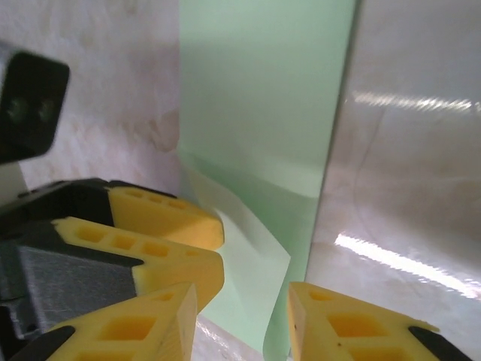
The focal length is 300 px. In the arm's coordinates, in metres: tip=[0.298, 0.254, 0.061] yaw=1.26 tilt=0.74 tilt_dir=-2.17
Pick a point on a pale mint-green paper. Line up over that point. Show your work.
Pale mint-green paper: pixel (263, 62)
Spot straight below the gripper: (319, 239)
Offset right in the picture ≈ -0.030 m
Offset up in the picture ≈ 0.076 m
Picture right, in the arm's axes = (cos(yaw), sin(yaw)) = (cos(1.26), sin(1.26)) = (0.306, 0.952)
Picture up, in the arm's axes = (-sin(yaw), cos(yaw)) = (-0.952, 0.306)
Move = offset right × picture right + offset up × picture up = -0.030 × (0.306, 0.952) + 0.076 × (-0.952, 0.306) = (-0.082, -0.005) m
New position = tip + move = (0.298, 0.254) + (-0.082, -0.005) = (0.216, 0.249) m
Distance to move = √((-0.082)² + (-0.005)²) = 0.082 m
Already lined up (within 0.02 m)? 0.082 ≥ 0.02, so no
